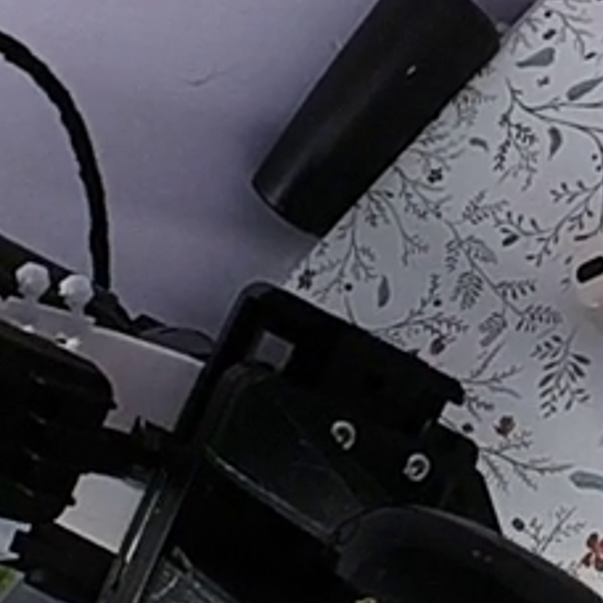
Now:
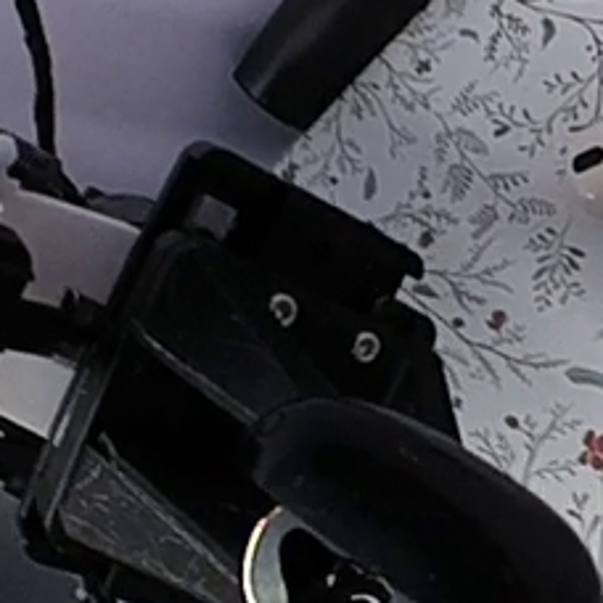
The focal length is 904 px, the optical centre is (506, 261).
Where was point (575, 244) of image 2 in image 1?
[580, 352]
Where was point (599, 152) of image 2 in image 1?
[602, 261]
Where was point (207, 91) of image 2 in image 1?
[225, 197]
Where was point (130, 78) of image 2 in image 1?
[152, 183]
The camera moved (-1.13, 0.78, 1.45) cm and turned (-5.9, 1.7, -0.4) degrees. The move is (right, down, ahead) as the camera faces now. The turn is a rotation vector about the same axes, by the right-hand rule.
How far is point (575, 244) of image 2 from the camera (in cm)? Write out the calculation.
In image 1: (580, 352)
Lens distortion: small
With the camera's turn undone = (580, 352) rotated by (5.9, -1.7, 0.4) degrees = (552, 259)
Shift in x = 552 - 575 = -23 px
Pixels from centre = 552 - 506 = 46 px
Depth = (focal length * move right - pixels from centre * move ahead) / shift = (904 * (-1.13) - 46 * 1.45) / (-23) = (-1021.52 - 66.7) / (-23) = -1088.22 / (-23) = 47.3 cm
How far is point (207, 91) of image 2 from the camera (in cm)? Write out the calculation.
In image 1: (225, 197)
Lens distortion: too large to triangulate
Depth by eye ≈ 66.4 cm
